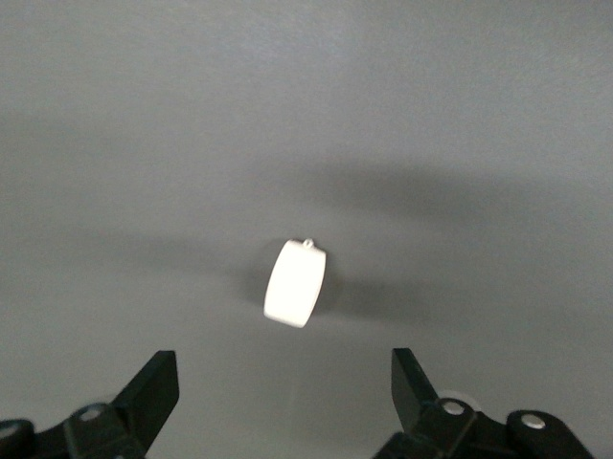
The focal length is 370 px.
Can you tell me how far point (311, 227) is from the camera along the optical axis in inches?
11.21

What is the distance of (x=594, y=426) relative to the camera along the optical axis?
33.5cm

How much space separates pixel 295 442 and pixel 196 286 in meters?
0.189

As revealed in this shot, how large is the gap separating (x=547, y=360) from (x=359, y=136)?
0.817 feet

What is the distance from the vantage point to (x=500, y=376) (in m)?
0.322

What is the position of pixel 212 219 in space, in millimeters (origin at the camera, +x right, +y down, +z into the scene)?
(-75, -11, 287)

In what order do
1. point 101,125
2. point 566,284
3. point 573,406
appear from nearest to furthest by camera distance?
1. point 101,125
2. point 566,284
3. point 573,406

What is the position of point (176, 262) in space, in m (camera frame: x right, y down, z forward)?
(-0.108, 0.024, 0.302)

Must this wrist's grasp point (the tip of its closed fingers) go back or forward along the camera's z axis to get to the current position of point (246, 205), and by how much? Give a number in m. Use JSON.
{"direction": "forward", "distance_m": 0.117}

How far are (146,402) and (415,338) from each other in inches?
9.49

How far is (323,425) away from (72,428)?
29.5cm

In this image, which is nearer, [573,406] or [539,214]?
[539,214]

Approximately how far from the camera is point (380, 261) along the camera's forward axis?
0.291 metres

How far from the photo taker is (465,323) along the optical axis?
306mm

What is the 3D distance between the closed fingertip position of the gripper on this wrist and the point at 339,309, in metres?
0.149

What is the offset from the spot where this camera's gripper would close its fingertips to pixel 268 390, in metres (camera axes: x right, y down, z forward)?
(-0.028, 0.084, 0.179)

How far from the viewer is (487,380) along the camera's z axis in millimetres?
324

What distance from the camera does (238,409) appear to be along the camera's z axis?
354mm

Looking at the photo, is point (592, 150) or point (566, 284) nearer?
point (592, 150)

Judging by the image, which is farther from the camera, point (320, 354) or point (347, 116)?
point (320, 354)

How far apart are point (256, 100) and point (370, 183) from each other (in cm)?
9.9

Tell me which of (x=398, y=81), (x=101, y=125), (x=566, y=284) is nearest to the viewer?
(x=398, y=81)

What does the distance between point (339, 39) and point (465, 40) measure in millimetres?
80

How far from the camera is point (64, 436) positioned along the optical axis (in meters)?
0.100

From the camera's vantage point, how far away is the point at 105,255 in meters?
0.304

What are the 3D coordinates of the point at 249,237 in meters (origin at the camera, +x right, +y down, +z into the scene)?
(-0.047, 0.003, 0.291)

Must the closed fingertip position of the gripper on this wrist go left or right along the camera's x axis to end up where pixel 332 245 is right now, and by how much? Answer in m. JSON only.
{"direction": "right", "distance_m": 0.028}
